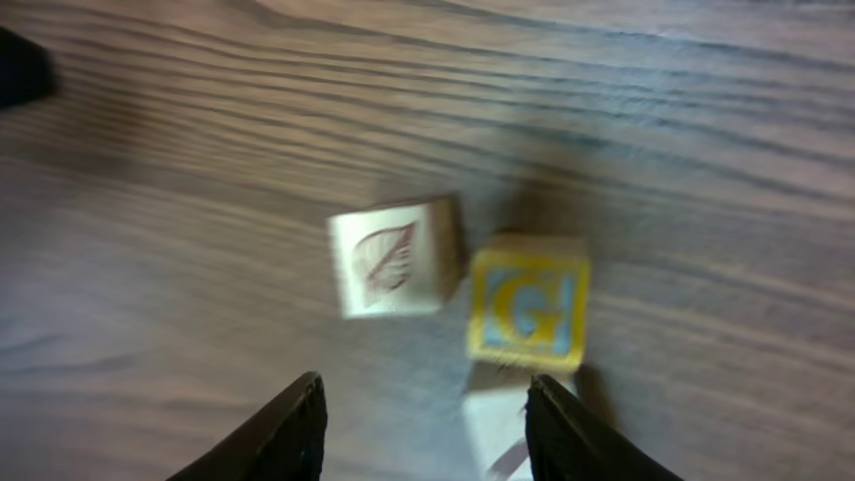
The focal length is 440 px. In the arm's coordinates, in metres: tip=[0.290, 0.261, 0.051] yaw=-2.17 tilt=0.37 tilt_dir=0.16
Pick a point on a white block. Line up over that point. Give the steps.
White block: pixel (497, 392)
Where the gripper would land: (467, 313)
Offset right in the picture ≈ 0.014 m
Offset up in the picture ≈ -0.011 m
Picture right, in the arm's axes = (cos(yaw), sin(yaw)) = (cos(-2.17), sin(-2.17)) = (-0.564, -0.826)
Picture up, in the arm's axes = (-sin(yaw), cos(yaw)) = (0.826, -0.564)
Move = offset right × picture right + offset up × picture up = 0.014 × (-0.564, -0.826) + (-0.011) × (0.826, -0.564) = (-0.017, -0.005) m
New position = tip + move = (0.290, 0.261) + (-0.017, -0.005) = (0.273, 0.256) m
Length of the move = √((-0.017)² + (-0.005)²) = 0.018 m
Lined up before moving (within 0.02 m)? 0.018 < 0.02, so yes
